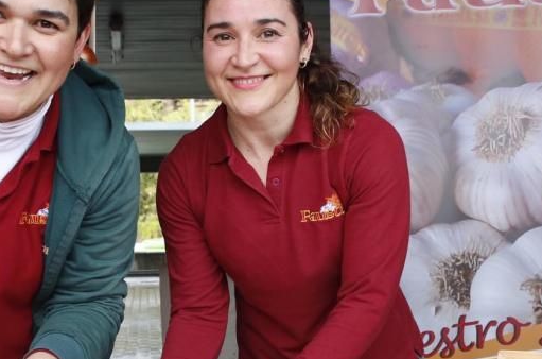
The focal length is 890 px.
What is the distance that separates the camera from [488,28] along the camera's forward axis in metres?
3.93

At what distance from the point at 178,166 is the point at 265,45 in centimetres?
43

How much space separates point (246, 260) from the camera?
2384 millimetres

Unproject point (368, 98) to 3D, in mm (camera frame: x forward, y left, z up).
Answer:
(3899, -421, 346)

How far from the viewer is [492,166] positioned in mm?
3845

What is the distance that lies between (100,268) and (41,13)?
646 millimetres

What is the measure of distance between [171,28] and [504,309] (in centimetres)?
589

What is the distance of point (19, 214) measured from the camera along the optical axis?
86.8 inches

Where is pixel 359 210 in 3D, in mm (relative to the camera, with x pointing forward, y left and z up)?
(2315, -228, -83)

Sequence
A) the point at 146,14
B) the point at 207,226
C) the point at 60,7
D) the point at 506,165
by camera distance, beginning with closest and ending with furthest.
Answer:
the point at 60,7 < the point at 207,226 < the point at 506,165 < the point at 146,14

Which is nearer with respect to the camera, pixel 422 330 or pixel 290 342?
pixel 290 342

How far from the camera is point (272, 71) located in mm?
2270

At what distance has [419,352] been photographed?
280 cm

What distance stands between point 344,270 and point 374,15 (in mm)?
1917

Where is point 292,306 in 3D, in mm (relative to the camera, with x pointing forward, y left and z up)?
(2442, -59, -352)

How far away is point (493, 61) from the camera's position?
3.90 m

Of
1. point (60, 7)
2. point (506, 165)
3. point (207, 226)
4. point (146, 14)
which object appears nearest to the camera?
point (60, 7)

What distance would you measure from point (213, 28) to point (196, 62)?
8560 millimetres

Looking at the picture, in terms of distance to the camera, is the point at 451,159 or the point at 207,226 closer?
the point at 207,226

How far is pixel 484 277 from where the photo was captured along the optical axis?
12.6ft

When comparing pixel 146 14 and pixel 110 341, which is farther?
pixel 146 14

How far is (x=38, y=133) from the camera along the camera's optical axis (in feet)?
7.40

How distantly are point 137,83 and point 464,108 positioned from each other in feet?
28.3
